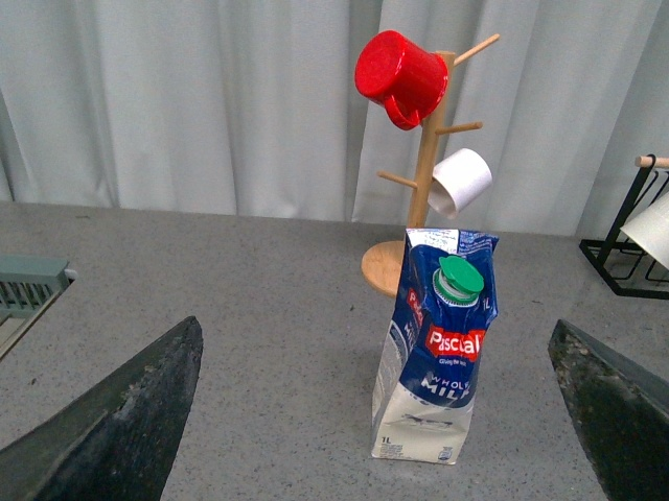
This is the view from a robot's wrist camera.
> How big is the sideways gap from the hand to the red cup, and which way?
Right by 5.6 cm
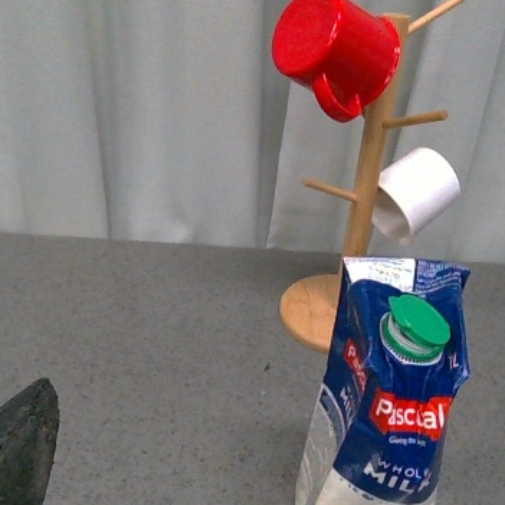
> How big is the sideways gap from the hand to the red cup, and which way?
Right by 5.8 cm
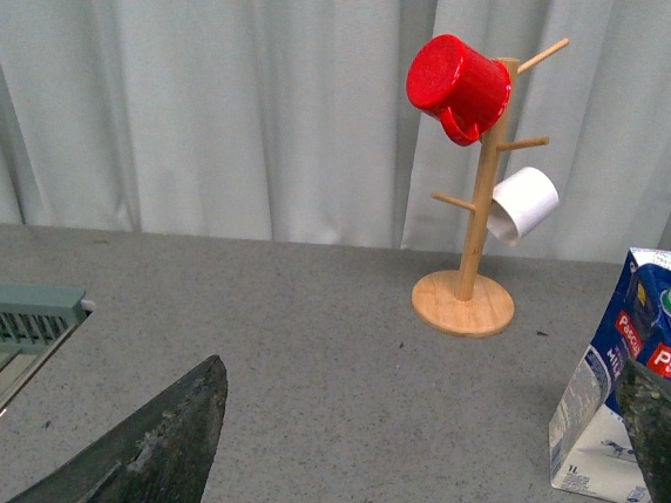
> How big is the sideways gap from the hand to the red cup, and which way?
Right by 6.3 cm
